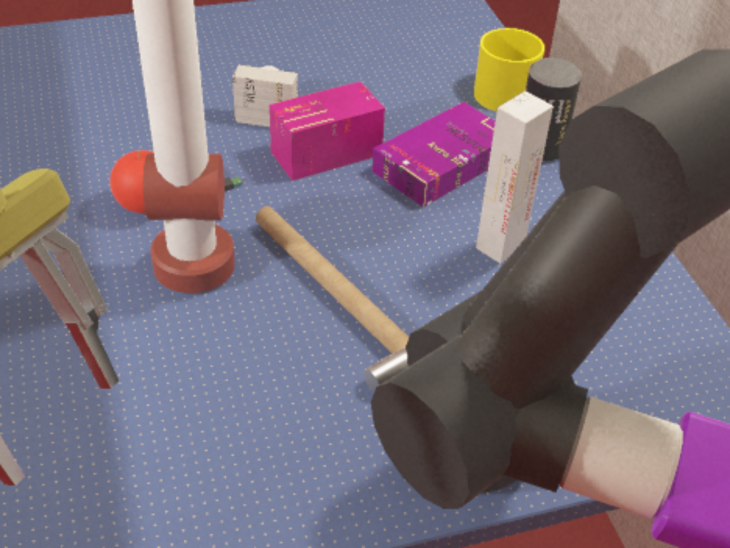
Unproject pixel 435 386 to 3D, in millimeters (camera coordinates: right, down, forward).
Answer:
(46, 73, 634)

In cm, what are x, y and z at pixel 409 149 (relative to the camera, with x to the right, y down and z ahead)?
(5.6, -15.8, 124.6)

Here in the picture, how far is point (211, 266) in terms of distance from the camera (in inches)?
42.62

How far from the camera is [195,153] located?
996 mm

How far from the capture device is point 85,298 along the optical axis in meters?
0.579

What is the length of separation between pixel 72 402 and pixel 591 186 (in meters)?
0.601

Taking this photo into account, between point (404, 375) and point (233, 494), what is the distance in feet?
1.080

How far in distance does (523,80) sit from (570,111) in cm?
12.0

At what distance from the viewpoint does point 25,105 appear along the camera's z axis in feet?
4.433

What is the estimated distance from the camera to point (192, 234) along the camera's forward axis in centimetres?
106.2

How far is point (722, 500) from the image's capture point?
2.054 feet

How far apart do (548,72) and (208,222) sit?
0.474 m

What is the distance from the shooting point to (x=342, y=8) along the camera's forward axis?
157.6 centimetres

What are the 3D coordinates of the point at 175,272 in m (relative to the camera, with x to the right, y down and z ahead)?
(-0.207, -0.002, 1.077)

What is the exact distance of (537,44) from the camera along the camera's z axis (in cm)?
137.4

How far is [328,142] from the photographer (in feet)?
4.066
